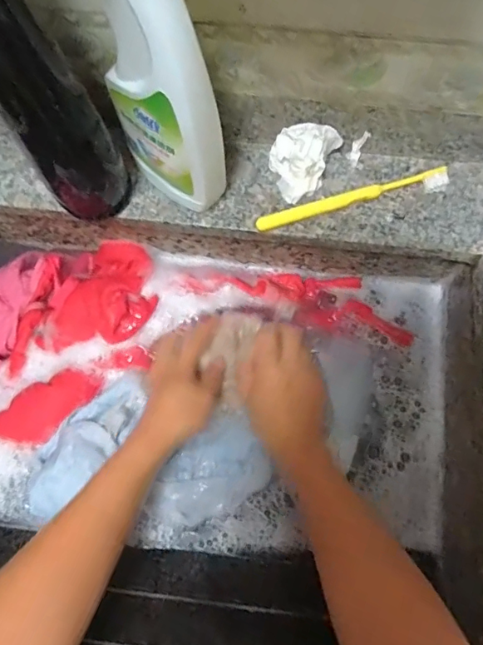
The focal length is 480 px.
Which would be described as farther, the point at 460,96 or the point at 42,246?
the point at 42,246

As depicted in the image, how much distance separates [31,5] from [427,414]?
474mm

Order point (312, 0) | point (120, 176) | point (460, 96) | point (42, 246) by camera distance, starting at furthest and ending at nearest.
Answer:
point (42, 246) > point (120, 176) > point (460, 96) > point (312, 0)

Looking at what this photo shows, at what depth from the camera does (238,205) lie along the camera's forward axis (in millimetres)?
439

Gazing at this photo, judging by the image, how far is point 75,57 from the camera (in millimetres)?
383

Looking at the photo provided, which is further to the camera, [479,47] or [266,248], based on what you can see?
[266,248]

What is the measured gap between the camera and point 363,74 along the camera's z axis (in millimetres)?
365

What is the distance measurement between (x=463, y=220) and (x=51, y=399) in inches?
16.72

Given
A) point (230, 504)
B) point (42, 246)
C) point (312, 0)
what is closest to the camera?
point (312, 0)

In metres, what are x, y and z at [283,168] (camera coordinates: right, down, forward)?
(0.037, -0.137, 0.433)

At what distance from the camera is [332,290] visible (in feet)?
1.710

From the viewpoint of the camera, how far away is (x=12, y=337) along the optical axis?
1.659ft

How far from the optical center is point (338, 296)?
1.702 feet

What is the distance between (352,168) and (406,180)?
0.050 meters

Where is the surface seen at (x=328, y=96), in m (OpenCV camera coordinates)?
(0.070, -0.181, 0.392)

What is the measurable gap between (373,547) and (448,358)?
8.74 inches

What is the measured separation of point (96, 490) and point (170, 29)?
30.8cm

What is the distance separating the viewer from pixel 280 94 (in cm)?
39.6

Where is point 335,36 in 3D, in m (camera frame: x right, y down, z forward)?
(0.066, -0.201, 0.342)

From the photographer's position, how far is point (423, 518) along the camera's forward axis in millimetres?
456

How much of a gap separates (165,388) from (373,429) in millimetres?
209

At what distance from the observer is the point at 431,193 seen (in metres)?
0.437

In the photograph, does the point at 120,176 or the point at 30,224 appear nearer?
the point at 120,176
